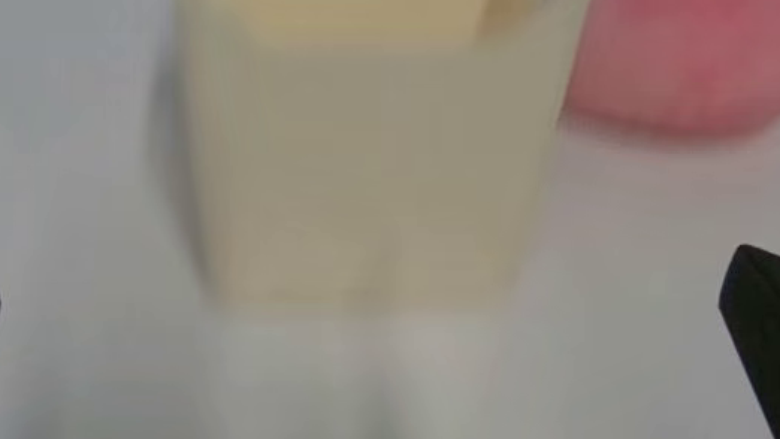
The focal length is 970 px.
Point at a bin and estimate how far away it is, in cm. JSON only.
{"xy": [381, 15], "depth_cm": 34.8}
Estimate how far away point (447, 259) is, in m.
0.33
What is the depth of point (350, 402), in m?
0.32
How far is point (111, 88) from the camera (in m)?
0.46
